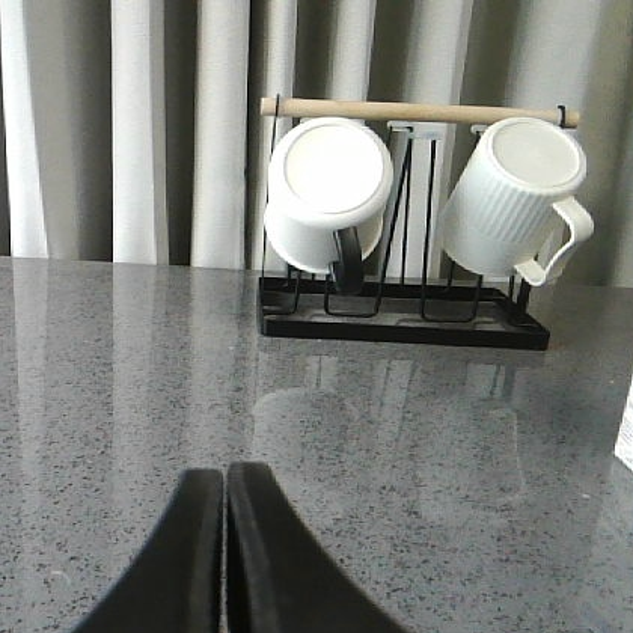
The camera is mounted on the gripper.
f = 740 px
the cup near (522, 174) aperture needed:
10 cm.
